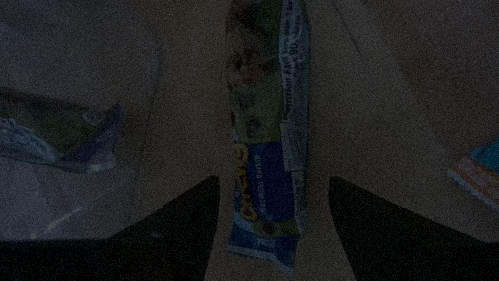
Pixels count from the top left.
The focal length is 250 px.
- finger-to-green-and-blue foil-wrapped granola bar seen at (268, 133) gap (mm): 26
